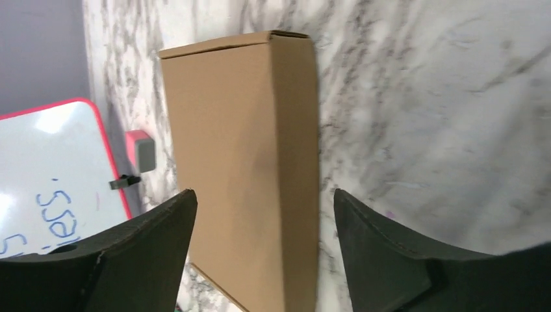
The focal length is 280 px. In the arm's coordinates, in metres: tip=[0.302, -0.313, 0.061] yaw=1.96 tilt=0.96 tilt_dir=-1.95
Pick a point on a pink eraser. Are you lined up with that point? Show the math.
Pink eraser: at (140, 143)
Spot straight below the gripper: (282, 188)
Gap right in the image ≈ -0.252 m
Gap up in the image ≈ -0.012 m, after correcting for the viewing angle (in raw pixels, the point is above the landing spot)
Image right, in the arm's axes = (cos(yaw), sin(yaw)) = (cos(1.96), sin(1.96)) = (-0.379, 0.925)
Image up, in the arm's axes = (-sin(yaw), cos(yaw)) = (-0.925, -0.379)
Move = gap right · image right + gap up · image up = -0.252 · (-0.379, 0.925) + (-0.012) · (-0.925, -0.379) = (0.107, -0.229) m
Target = tip + move = (0.302, -0.313) + (0.107, -0.229) = (0.409, -0.542) m
Distance to move = √(0.107² + (-0.229)²) = 0.253 m
Lined up (within 0.02 m)? 0.253 ≥ 0.02, so no
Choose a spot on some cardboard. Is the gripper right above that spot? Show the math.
Cardboard: at (242, 78)
Spot straight below the gripper: (282, 188)
Gap right in the image ≈ -0.024 m
Gap up in the image ≈ 0.060 m
Image right, in the arm's axes = (cos(yaw), sin(yaw)) = (cos(1.96), sin(1.96)) = (-0.379, 0.925)
Image up, in the arm's axes = (-sin(yaw), cos(yaw)) = (-0.925, -0.379)
Move = gap right · image right + gap up · image up = -0.024 · (-0.379, 0.925) + 0.060 · (-0.925, -0.379) = (-0.046, -0.045) m
Target = tip + move = (0.302, -0.313) + (-0.046, -0.045) = (0.256, -0.358) m
Distance to move = √((-0.046)² + (-0.045)²) = 0.064 m
Lined up (within 0.02 m)? 0.064 ≥ 0.02, so no
